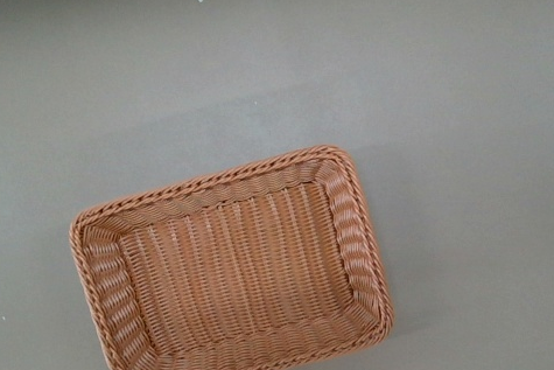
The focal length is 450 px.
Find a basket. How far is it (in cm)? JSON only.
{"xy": [353, 239], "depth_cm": 54.3}
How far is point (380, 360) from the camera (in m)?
0.597
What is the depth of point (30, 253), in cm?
58.3
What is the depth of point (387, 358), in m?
0.597
